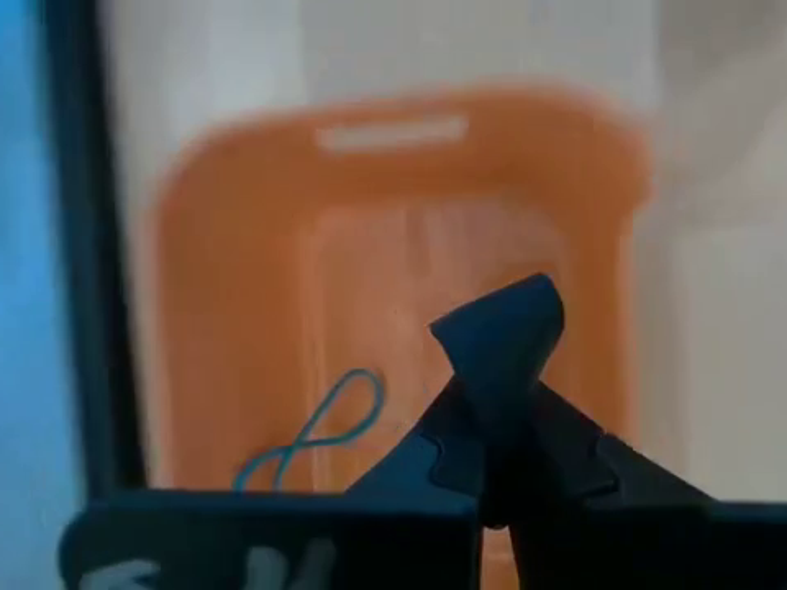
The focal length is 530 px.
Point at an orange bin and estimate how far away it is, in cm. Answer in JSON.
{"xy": [227, 246], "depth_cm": 18.1}
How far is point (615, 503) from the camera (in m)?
0.056
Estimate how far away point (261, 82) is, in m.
0.228
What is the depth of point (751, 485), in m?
0.196
